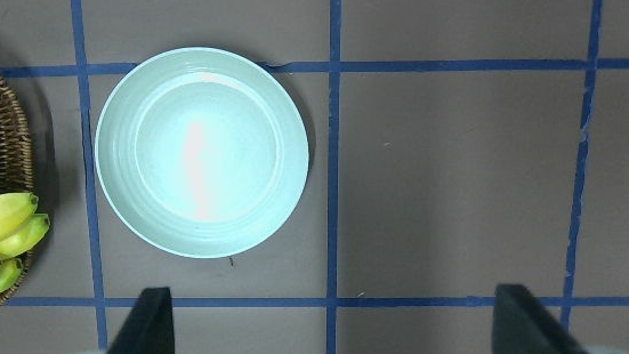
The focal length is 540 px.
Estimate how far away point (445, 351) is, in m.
0.56
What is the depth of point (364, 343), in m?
0.55
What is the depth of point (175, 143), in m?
0.51
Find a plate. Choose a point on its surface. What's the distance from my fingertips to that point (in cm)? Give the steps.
Where the fingertips would meet: at (331, 297), depth ≈ 15.9 cm
Plate: at (201, 158), depth ≈ 51.2 cm
Ahead = object depth - fingertip depth = 51.2 - 15.9 = 35.3 cm
Right of the fingertips ≈ -9.9 cm
Down from the fingertips ≈ -4.7 cm
Total distance = sqrt(ahead^2 + right^2 + down^2) = sqrt(35.3^2 + (-9.9)^2 + (-4.7)^2) = 37.0 cm
